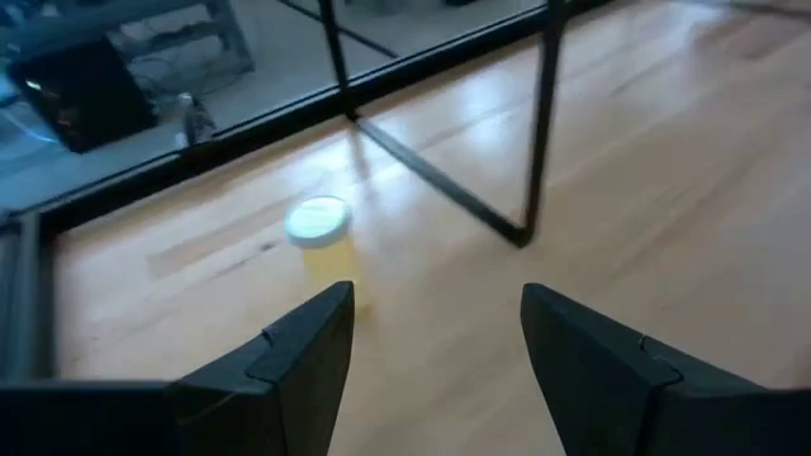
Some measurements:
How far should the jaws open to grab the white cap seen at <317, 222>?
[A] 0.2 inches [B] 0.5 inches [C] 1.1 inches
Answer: C
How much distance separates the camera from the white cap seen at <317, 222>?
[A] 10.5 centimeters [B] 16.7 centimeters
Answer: B
